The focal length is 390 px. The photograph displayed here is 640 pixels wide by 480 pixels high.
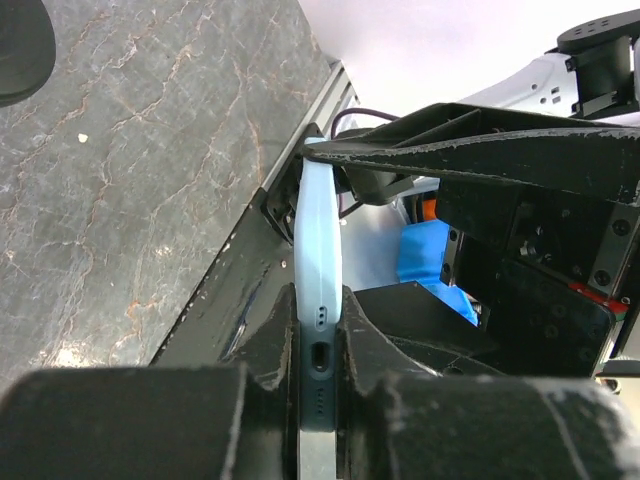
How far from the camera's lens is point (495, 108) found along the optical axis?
0.539 ft

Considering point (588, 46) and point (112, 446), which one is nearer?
point (112, 446)

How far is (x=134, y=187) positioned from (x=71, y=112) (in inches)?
2.67

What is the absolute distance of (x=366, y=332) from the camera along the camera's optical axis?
0.312ft

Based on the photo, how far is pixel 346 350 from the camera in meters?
0.09

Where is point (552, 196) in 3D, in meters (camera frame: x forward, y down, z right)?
(0.159, -0.018, 0.093)

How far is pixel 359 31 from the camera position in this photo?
0.67m

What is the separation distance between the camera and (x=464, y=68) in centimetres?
67.3

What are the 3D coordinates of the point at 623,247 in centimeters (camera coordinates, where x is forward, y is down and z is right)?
(13.7, 0.2, 10.5)

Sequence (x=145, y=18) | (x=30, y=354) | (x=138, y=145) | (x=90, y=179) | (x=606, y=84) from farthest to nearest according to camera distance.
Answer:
1. (x=606, y=84)
2. (x=145, y=18)
3. (x=138, y=145)
4. (x=90, y=179)
5. (x=30, y=354)

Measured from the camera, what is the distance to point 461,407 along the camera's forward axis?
31mm

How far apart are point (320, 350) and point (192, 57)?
384mm

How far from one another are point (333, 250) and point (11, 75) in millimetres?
259

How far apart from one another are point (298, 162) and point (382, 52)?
0.32 m

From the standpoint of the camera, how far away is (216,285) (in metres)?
0.38

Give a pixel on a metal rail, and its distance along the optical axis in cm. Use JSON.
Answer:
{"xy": [330, 90], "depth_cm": 66.4}

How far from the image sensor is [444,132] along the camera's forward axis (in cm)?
16.8

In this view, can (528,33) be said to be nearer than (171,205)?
No
